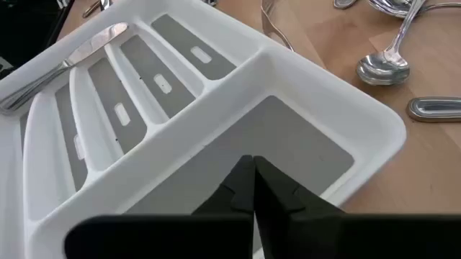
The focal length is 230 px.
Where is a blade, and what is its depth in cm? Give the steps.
Pixel: (106, 35)
Edges: (69, 61), (124, 23)
Size in the image = √((124 - 69)² + (61 - 23)²) = 67 px
Real size ≈ 10.0 cm
Distance = focal length · real size / size in the image = 230 · 10.0 / 67 = 34.3 cm
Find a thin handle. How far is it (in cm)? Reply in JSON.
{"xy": [429, 108], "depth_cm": 17.5}
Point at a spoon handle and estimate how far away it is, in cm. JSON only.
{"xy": [410, 17], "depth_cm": 22.3}
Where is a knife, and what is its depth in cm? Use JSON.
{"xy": [18, 98], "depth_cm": 33.8}
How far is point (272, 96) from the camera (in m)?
0.222
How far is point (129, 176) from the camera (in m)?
0.192
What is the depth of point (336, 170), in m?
0.172
